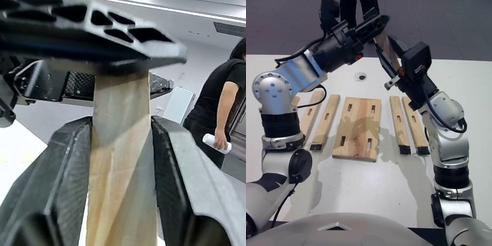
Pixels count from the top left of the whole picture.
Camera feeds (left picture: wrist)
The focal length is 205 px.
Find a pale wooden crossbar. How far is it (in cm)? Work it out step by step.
Location: (119, 200)
Edge pixels: (90, 165), (152, 165)
Apparent span = 152 - 90 = 62 px
True span ~ 2.7 cm
Depth = focal length * true span / apparent span = 205 * 2.7 / 62 = 8.9 cm
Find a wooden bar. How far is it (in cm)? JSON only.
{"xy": [119, 159], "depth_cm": 9.2}
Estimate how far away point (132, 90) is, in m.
0.097
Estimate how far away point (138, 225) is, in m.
0.086
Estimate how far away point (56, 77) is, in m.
0.145
